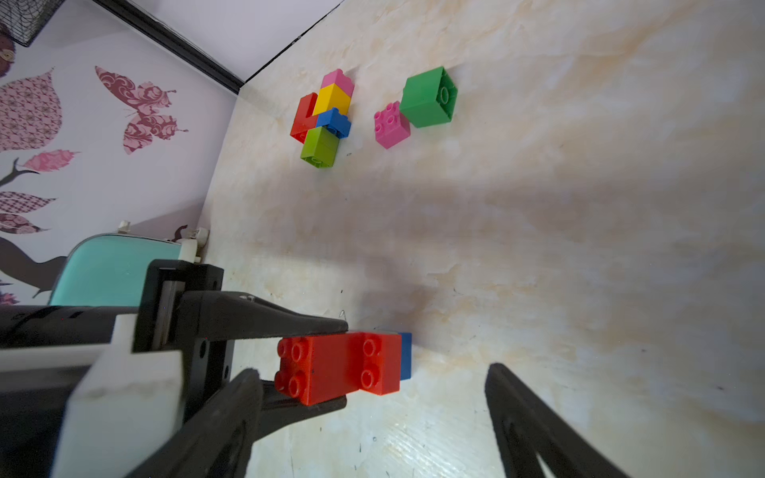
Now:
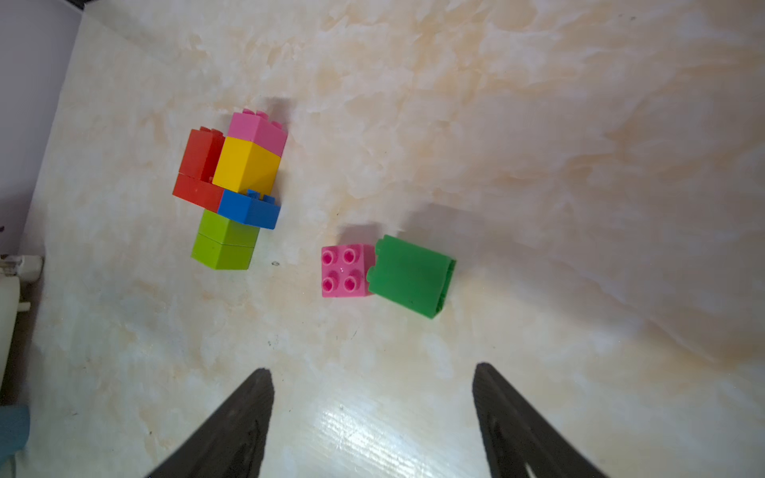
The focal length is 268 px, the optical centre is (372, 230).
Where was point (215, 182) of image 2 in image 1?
[313, 114]
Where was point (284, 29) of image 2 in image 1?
[351, 36]
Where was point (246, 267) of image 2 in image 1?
[332, 165]
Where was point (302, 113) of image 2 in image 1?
[362, 69]
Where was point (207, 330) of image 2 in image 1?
[307, 214]
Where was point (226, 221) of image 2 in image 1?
[320, 128]
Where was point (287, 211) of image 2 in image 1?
[355, 124]
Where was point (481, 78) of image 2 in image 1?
out of view
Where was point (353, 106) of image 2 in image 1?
[392, 50]
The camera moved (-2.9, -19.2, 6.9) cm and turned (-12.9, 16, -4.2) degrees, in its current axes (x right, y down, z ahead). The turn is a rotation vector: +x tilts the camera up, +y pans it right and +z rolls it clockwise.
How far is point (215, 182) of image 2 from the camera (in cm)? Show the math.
Match in image 1: (313, 114)
Lens distortion: small, but non-square pixels can throw off triangulation
Depth: about 21.6 cm
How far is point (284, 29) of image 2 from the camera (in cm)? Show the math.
Match in image 1: (351, 36)
Lens distortion: small, but non-square pixels can throw off triangulation
Depth: about 25.2 cm
